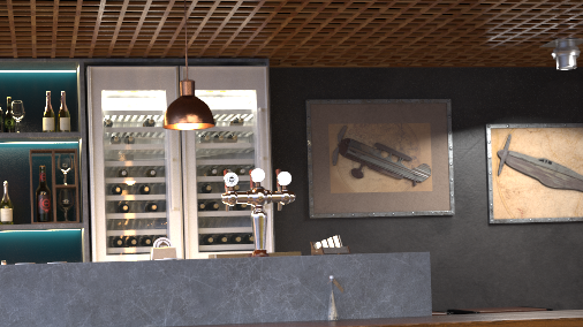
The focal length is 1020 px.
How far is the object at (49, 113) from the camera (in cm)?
659.0
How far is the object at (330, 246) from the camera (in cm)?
486.2
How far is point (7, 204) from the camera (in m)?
6.50
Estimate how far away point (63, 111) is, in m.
6.57
